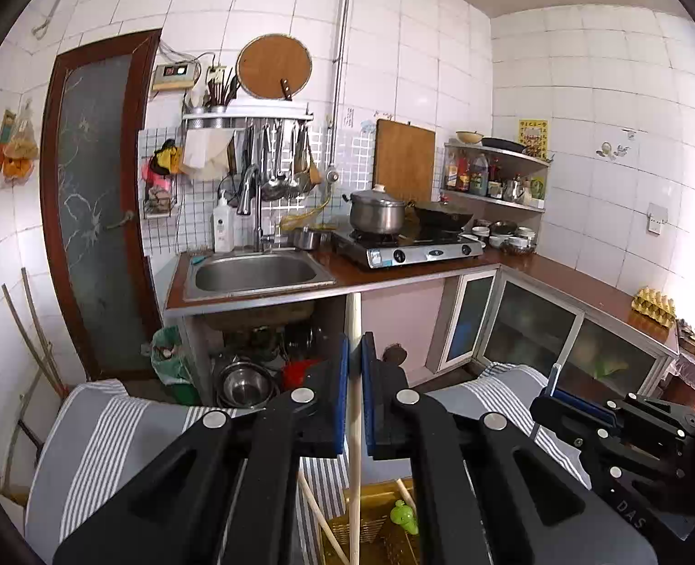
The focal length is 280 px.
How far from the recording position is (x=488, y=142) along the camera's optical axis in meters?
1.469

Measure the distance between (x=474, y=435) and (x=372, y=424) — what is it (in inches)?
1.16

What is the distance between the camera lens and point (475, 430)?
0.219ft

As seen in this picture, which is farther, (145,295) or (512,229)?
(512,229)

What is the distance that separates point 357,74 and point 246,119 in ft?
2.168

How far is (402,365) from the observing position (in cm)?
139.6

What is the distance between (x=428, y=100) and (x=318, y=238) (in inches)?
44.24

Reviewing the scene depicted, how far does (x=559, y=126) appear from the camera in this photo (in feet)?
4.122

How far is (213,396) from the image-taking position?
3.234 ft

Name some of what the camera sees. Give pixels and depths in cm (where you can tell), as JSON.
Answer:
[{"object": "chopstick", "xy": [354, 484]}, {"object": "yellow notice", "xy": [533, 137], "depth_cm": 146.4}]

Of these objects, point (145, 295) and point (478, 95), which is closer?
point (145, 295)

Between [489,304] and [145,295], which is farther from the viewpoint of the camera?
[489,304]

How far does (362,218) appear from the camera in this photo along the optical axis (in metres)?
1.162

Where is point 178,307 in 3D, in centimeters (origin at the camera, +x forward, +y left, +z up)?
(72.4, 49.7, -7.6)

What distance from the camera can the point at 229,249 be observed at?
121.7cm

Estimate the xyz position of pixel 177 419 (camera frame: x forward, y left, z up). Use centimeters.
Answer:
(36.7, 28.4, -23.1)

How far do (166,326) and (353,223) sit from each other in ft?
3.559

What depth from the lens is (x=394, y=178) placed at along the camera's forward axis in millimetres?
1510
